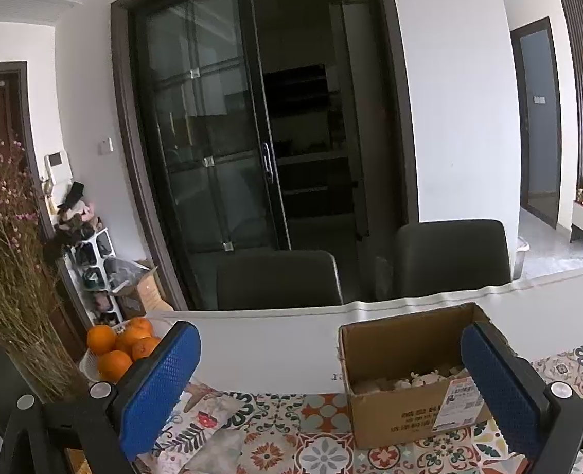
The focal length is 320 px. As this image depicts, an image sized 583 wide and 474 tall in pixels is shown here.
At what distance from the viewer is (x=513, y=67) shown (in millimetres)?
1138

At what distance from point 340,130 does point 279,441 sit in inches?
126.41

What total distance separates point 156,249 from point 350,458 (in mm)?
1739

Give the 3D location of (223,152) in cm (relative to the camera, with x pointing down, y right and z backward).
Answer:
(-46.4, -38.2, -168.1)

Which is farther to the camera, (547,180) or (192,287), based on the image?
(547,180)

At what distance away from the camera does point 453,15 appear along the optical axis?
3.636 feet

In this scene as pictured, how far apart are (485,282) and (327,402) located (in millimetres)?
655

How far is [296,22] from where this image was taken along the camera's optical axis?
2.795m

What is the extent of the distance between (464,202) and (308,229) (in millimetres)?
2125

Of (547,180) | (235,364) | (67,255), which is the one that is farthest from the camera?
(547,180)

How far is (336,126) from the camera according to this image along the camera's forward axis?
3240 mm

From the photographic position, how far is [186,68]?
5.015 feet

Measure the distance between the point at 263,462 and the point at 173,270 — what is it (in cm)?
172.8

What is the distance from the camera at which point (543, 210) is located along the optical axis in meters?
2.777

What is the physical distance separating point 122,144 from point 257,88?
0.864m

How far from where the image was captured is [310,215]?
3624 millimetres

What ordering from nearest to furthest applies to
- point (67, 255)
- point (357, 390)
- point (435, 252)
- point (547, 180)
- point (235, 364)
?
point (357, 390), point (235, 364), point (435, 252), point (67, 255), point (547, 180)

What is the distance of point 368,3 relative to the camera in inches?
52.55

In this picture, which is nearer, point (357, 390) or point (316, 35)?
point (357, 390)

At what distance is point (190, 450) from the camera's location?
0.417 meters

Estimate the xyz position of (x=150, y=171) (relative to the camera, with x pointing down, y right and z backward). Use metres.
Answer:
(-0.392, -0.866, -1.766)

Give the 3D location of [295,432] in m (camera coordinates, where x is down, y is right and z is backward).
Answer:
(0.330, -0.003, -0.463)

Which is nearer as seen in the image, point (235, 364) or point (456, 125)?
point (235, 364)
